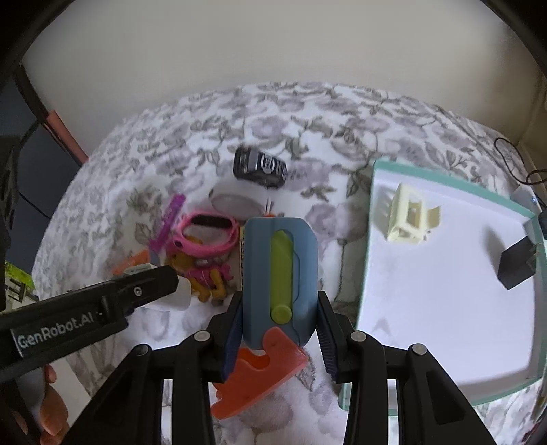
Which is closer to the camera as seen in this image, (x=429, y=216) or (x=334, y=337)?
(x=334, y=337)

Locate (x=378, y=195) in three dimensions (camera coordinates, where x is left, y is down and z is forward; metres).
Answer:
(-0.110, -0.050, 0.207)

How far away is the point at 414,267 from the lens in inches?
6.62

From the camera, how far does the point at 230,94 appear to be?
397 millimetres

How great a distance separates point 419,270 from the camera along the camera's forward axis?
0.543ft

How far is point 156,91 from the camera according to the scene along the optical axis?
0.47 metres

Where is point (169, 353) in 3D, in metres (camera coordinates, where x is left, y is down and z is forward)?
(0.044, 0.045, 0.068)

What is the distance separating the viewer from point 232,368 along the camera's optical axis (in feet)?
0.26

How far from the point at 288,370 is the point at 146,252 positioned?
202mm

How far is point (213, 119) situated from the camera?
351mm

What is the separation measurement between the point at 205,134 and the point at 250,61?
245 millimetres

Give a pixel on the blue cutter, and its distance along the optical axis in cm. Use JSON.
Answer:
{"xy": [278, 274], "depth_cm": 10.5}

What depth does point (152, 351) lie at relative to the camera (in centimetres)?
6.6

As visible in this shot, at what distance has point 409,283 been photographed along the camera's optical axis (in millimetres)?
163

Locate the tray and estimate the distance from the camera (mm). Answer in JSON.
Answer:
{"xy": [444, 274], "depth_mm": 157}

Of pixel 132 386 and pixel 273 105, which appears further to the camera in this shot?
pixel 273 105

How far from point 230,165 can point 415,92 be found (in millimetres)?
418

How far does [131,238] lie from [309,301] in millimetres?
274

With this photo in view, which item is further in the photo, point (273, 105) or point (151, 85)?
point (151, 85)
